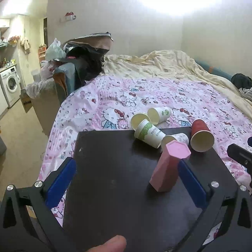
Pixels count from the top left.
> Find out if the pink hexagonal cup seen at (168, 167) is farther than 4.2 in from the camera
Yes.
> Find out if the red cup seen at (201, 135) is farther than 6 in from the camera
Yes.
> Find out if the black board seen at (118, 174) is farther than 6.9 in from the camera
Yes.
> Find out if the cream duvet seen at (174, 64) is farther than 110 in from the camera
No.
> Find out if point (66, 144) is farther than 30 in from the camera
No.
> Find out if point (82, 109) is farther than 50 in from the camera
No.
